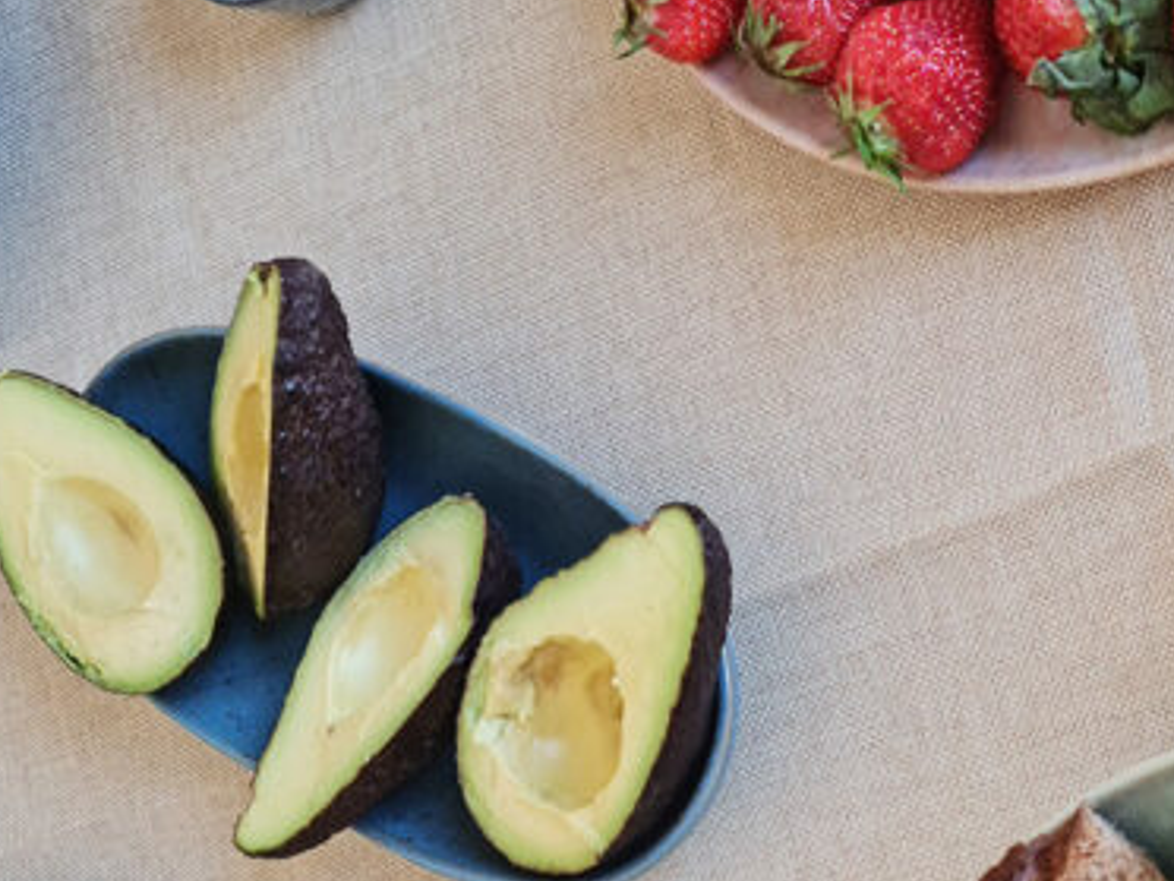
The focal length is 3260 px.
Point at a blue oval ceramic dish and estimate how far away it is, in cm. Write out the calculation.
Location: (415, 481)
Edge pixels: (149, 342), (648, 866)
Span in the image = √((648 - 149)² + (866 - 342)²) = 724 px
Physical span ≈ 16.8 cm
Depth = focal length × physical span / span in the image = 3260 × 16.8 / 724 = 75.6 cm
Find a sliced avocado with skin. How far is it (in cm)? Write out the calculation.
Location: (598, 696)
Edge pixels: (509, 860), (695, 513)
Span in the image = √((695 - 509)² + (860 - 513)²) = 394 px
Physical span ≈ 8.5 cm
Depth = focal length × physical span / span in the image = 3260 × 8.5 / 394 = 70.3 cm
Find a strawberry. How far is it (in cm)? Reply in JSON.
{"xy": [919, 83], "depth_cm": 70.3}
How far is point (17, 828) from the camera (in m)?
0.806
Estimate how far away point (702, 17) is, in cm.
72.6
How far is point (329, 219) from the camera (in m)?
0.790
